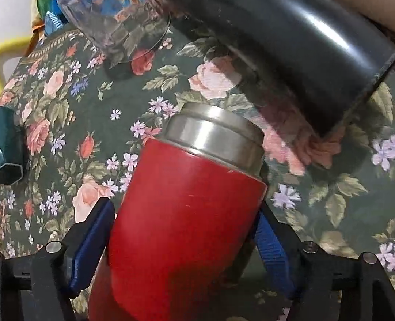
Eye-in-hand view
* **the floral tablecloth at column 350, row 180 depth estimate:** 10.7 centimeters
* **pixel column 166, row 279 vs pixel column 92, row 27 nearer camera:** pixel column 166, row 279
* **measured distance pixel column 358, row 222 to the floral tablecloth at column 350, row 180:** 2.5 centimeters
